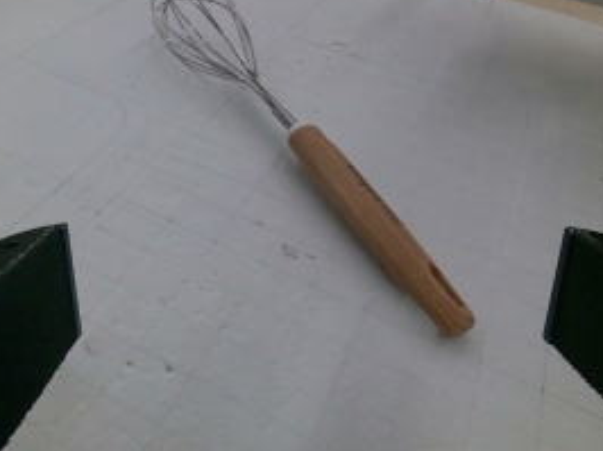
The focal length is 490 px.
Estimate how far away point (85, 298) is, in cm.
19.4
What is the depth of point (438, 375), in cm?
18.7
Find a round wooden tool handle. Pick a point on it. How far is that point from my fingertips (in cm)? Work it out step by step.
Where the fingertips would meet: at (305, 252), depth ≈ 11.4 cm
Round wooden tool handle: at (363, 211), depth ≈ 21.5 cm
Forward = object depth − fingertip depth = 21.5 − 11.4 = 10.1 cm
Right of the fingertips ≈ 3.4 cm
Down from the fingertips ≈ -1.1 cm
Total distance = √(forward² + right² + down²) = √(10.1² + 3.4² + (-1.1)²) = 10.7 cm
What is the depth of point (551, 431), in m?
0.177
